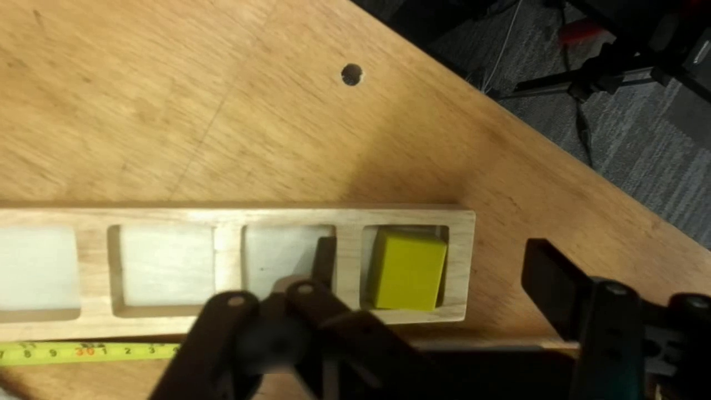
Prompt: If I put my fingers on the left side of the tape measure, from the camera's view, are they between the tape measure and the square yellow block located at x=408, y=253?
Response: no

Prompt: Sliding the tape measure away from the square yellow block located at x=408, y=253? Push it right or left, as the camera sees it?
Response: left

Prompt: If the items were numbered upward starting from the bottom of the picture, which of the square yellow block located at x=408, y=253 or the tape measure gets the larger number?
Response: the square yellow block

